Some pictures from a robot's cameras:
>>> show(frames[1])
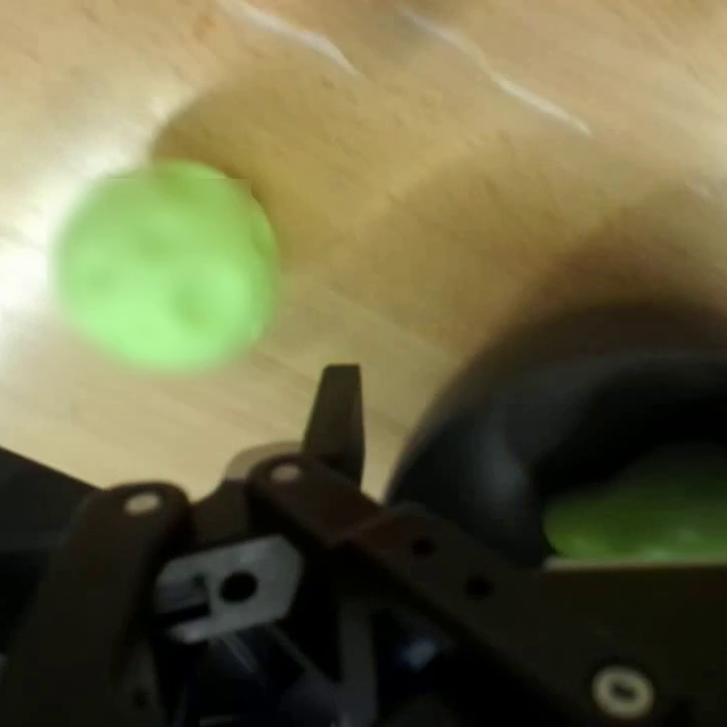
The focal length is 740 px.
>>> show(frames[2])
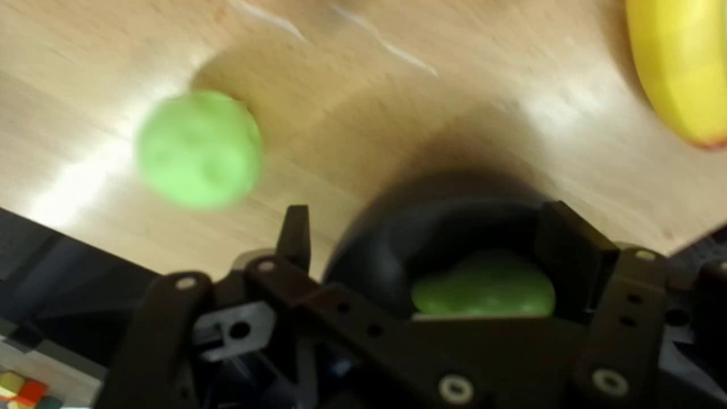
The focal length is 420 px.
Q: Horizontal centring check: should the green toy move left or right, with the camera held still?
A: right
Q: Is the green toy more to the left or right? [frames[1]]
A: left
